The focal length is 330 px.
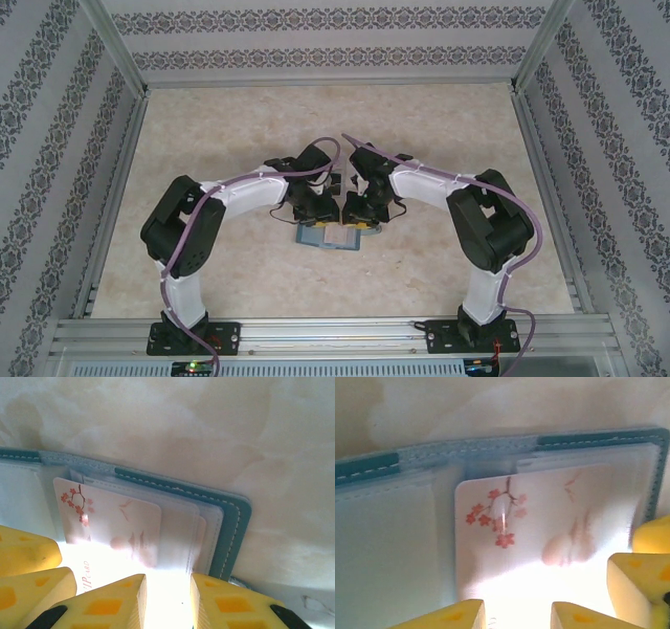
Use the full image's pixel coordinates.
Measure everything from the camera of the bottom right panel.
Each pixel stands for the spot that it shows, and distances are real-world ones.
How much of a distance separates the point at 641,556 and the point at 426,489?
69mm

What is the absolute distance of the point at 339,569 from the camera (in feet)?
0.302

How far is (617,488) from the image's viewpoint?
0.123 m

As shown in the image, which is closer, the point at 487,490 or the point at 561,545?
the point at 487,490

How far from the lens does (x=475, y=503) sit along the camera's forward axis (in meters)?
0.100

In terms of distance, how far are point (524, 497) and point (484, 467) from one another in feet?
0.057

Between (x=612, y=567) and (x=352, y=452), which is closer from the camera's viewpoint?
(x=352, y=452)

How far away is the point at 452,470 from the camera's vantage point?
0.094 metres

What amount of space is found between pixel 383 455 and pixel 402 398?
0.050 ft

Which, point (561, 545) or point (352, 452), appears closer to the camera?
point (352, 452)

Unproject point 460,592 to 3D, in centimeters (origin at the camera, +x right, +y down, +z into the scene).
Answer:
(-1.4, 3.0, 11.1)

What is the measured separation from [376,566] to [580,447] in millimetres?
73

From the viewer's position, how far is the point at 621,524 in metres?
0.131

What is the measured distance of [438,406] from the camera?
0.086 meters

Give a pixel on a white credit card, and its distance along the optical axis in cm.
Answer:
(538,528), 11.4 cm

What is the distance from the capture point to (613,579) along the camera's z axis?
0.107 m

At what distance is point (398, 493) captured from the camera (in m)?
0.090

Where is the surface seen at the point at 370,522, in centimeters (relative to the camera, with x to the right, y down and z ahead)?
(-3.6, 0.5, 9.1)
